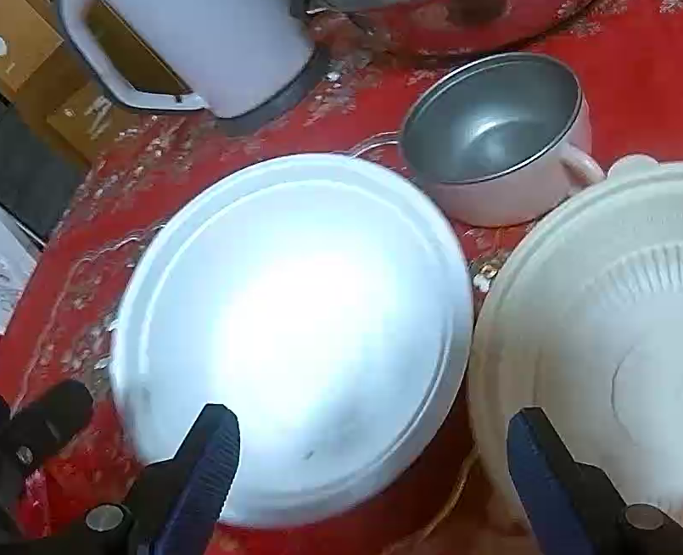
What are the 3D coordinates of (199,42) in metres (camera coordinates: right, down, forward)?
(-0.131, -0.213, 0.431)

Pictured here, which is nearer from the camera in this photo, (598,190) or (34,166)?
(598,190)

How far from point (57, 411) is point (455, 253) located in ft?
0.491

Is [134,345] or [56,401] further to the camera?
[134,345]

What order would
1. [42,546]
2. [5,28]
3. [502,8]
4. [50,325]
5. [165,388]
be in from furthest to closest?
[5,28], [50,325], [502,8], [165,388], [42,546]

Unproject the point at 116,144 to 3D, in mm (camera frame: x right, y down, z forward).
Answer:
(-371, -217, 784)

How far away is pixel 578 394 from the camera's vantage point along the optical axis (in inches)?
7.41

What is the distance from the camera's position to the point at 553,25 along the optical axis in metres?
0.319

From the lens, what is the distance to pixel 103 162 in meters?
0.760

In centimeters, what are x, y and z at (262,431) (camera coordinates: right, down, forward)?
(-3.3, 6.3, 20.8)

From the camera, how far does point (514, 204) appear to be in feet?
0.777

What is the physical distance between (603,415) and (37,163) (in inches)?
132.50

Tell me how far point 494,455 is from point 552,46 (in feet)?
0.966

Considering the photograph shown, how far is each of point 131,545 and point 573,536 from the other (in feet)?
0.235

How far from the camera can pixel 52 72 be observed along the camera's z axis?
1090 millimetres

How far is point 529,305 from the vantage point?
0.595ft

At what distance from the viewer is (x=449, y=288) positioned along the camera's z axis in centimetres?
17.9

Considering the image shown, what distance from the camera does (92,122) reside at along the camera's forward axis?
122.1 cm

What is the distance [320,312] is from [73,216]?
63.2 cm

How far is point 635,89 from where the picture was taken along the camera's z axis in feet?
0.855

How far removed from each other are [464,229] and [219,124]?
35.1 cm

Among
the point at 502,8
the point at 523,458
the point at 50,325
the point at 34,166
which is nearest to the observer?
the point at 523,458

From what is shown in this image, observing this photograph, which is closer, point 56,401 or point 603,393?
point 56,401
